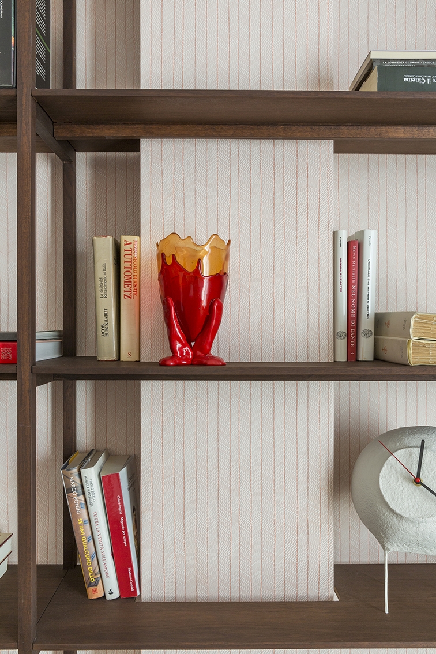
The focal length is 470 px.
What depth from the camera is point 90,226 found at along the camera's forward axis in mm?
1148

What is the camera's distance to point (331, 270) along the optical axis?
1.03 meters

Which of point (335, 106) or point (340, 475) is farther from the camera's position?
point (340, 475)

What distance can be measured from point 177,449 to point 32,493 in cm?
31

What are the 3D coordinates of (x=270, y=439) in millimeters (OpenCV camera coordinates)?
(115, 247, 1025)

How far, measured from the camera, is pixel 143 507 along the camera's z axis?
101 cm

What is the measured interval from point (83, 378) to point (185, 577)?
0.49 meters

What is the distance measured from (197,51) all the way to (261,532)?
1.06 meters

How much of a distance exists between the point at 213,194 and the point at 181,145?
127 mm

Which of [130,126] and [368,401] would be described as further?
[368,401]

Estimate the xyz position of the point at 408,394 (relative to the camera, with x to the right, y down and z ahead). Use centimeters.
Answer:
(48, 17, 117)

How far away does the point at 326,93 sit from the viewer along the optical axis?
846 mm

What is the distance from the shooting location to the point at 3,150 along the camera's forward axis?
1113mm

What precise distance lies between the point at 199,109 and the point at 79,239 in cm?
44

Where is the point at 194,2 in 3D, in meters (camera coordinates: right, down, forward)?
(-0.05, -0.70, 1.01)

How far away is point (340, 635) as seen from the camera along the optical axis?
0.87 m

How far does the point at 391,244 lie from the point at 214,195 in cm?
47

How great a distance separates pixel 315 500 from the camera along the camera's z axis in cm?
102

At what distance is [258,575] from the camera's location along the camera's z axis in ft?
3.34

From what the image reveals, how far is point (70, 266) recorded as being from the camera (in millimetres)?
1104

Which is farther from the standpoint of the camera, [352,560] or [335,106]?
[352,560]
